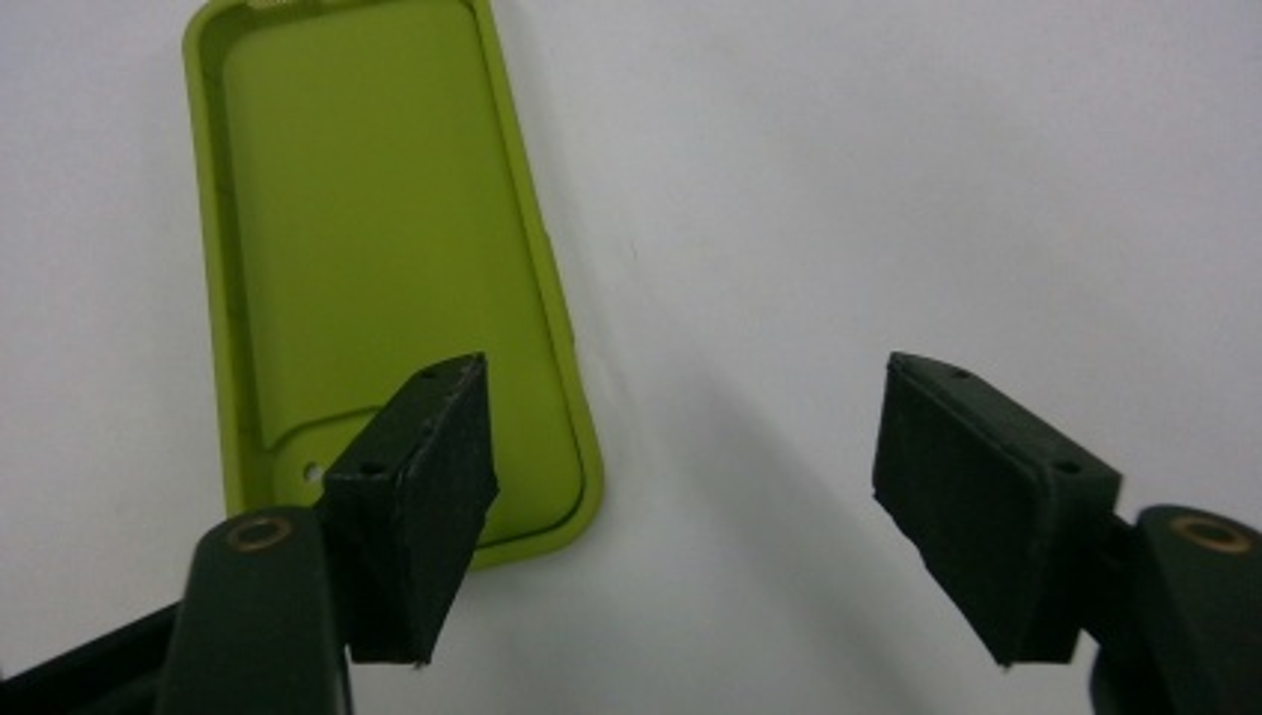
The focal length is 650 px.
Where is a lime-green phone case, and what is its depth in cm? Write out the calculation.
Position in the image: (382, 269)
Edges: (210, 296), (551, 264)
Span in pixels = √((551 − 210)² + (296 − 264)²) = 342 px
Real span ≈ 7.7 cm
Depth = focal length × real span / span in pixels = 650 × 7.7 / 342 = 14.6 cm
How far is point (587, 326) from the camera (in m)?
0.15
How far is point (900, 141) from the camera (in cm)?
17.0
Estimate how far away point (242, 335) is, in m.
0.15
